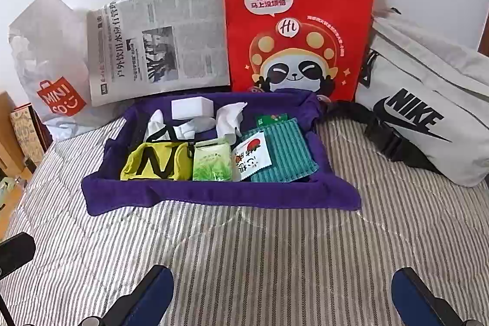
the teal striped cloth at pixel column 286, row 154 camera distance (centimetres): 35.9
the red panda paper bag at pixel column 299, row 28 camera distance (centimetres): 36.1
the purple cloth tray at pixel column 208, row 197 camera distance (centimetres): 33.3
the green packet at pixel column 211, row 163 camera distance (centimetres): 34.8
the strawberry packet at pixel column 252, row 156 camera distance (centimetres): 35.7
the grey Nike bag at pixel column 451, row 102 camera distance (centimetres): 32.1
